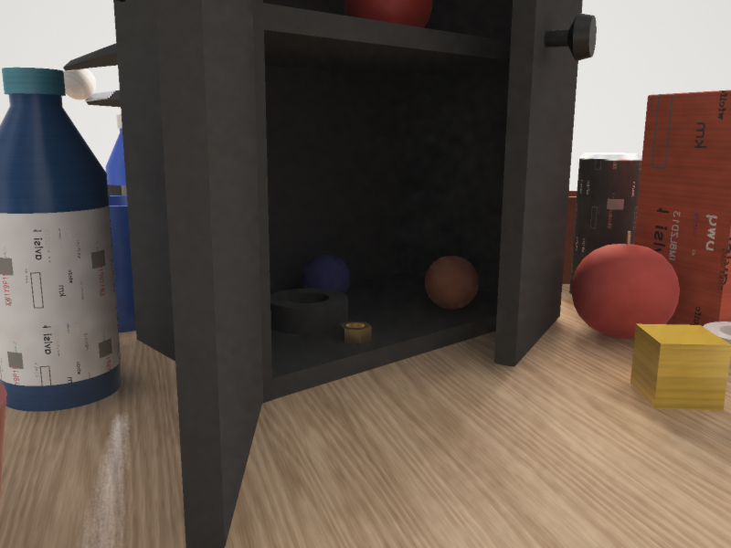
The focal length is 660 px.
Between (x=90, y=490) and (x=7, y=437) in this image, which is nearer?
(x=90, y=490)

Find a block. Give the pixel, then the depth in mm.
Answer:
(680, 366), 366 mm

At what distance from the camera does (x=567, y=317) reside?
55.5 centimetres

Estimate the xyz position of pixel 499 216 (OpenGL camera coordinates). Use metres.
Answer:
(0.115, 0.050, -0.567)

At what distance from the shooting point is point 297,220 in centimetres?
56.8

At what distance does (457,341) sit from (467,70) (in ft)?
0.761

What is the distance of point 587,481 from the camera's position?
0.964 ft

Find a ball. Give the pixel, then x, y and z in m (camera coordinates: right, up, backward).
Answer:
(451, 282), at (0.066, -0.007, -0.505)

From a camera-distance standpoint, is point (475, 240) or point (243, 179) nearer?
point (243, 179)

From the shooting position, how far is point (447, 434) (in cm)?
33.9

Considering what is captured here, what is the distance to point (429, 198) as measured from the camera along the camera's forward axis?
62.6 centimetres

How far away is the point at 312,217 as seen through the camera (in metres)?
0.578

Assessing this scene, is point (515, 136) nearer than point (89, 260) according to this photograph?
No

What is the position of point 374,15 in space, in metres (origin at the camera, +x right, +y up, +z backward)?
(0.006, 0.182, -0.463)

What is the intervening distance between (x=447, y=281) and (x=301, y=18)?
0.757 ft

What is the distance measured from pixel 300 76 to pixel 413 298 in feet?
0.682

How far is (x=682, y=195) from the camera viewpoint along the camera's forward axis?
1.635 ft

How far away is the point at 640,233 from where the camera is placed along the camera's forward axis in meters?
0.539

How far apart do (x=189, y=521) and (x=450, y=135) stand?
440 millimetres

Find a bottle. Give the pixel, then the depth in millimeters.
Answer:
(53, 254), 348 millimeters
